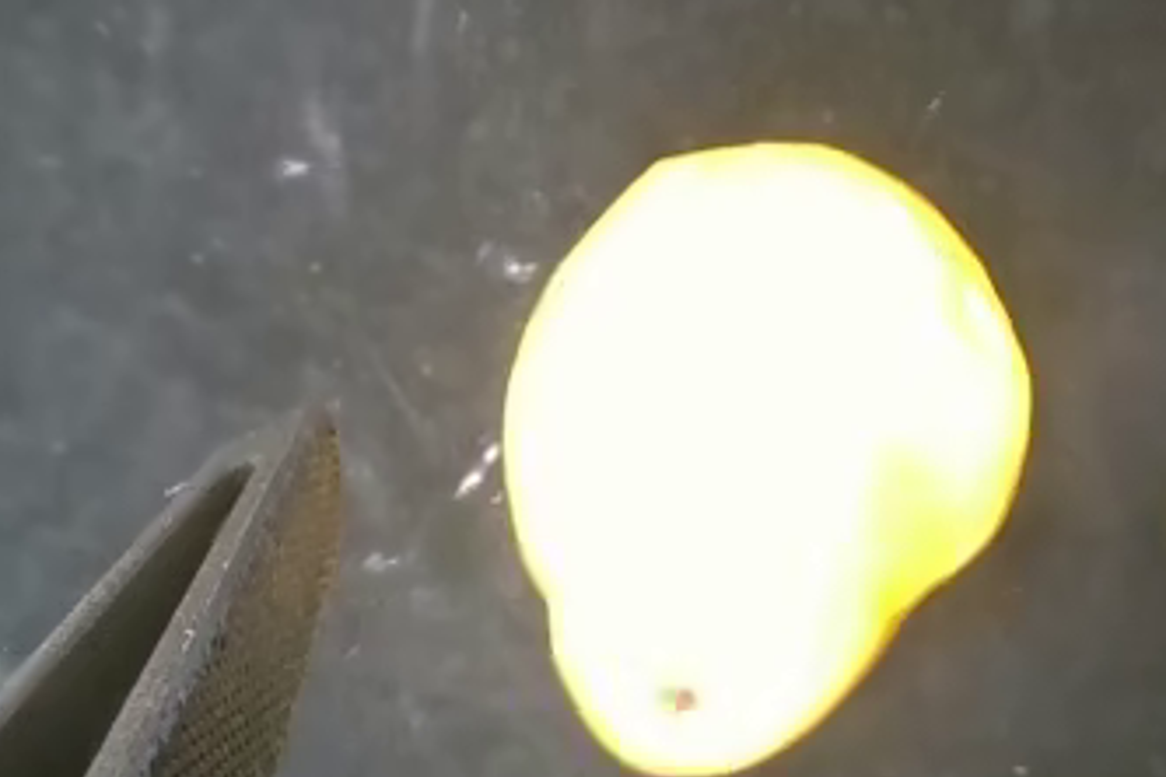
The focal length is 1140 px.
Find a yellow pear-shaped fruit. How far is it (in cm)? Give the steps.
Location: (772, 393)
Endpoints: (555, 277), (908, 606)
Apparent span = √((908 − 555)² + (606 − 277)²) = 483 px
Actual span ≈ 5.8 cm
Distance = focal length × actual span / apparent span = 1140 × 5.8 / 483 = 13.7 cm
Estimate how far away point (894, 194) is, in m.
0.14
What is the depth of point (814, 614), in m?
0.13
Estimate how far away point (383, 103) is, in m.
0.17
